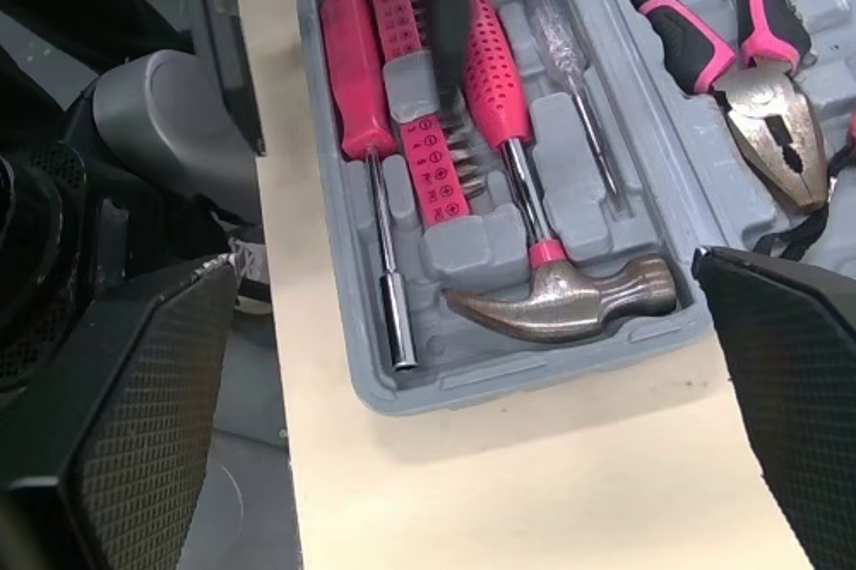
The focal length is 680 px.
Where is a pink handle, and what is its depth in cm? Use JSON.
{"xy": [355, 69], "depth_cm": 28.2}
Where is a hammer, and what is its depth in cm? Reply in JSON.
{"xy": [567, 305], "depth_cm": 21.9}
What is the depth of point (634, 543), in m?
0.196
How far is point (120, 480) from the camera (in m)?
0.062
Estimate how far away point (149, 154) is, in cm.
41.0
